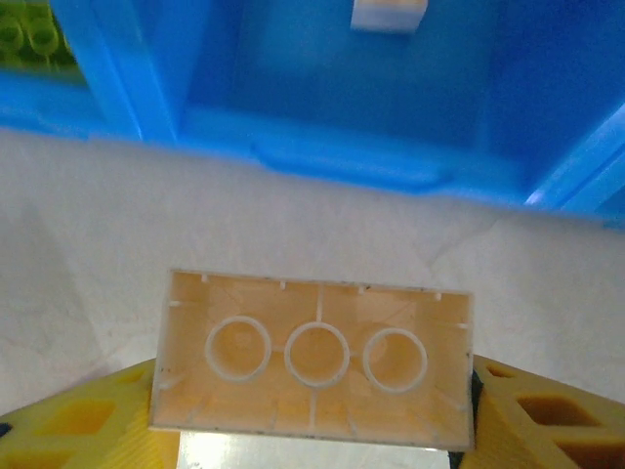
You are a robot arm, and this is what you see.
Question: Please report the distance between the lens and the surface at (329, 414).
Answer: Roughly 7.3 centimeters.

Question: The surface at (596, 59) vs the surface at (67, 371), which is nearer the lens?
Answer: The surface at (596, 59) is nearer the lens.

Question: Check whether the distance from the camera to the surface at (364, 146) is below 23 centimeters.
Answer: Yes

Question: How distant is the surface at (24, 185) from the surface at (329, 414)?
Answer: Around 20.6 centimeters, point to point.

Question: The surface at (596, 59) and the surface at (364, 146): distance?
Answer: Roughly 7.3 centimeters in a straight line.

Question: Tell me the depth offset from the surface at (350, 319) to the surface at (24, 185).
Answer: It's 12.2 centimeters farther away.

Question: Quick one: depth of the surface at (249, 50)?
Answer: About 19.1 centimeters.

